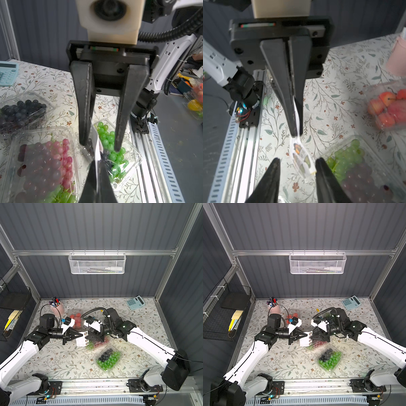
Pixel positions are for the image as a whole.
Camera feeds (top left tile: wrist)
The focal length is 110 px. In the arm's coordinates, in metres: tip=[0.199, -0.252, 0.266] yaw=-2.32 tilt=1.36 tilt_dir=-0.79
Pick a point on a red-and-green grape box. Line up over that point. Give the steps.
Red-and-green grape box: pixel (43, 161)
Where the gripper would land: (96, 165)
Error right in the image ≈ -0.096 m
Error up in the image ≈ 0.084 m
Image right, in the arm's axes = (cos(yaw), sin(yaw)) = (cos(-2.32), sin(-2.32)) = (-0.681, -0.732)
Image up, in the arm's axes = (-sin(yaw), cos(yaw)) = (0.732, -0.681)
Move = error right * image right + error up * image up = -0.096 * (-0.681, -0.732) + 0.084 * (0.732, -0.681) = (0.127, 0.013) m
Target = tip + move = (0.199, -0.252) + (0.127, 0.013) = (0.326, -0.239) m
Length of the move = sqrt(0.127^2 + 0.013^2) = 0.128 m
Lined up already (within 0.02 m)? 0.128 >= 0.02, so no
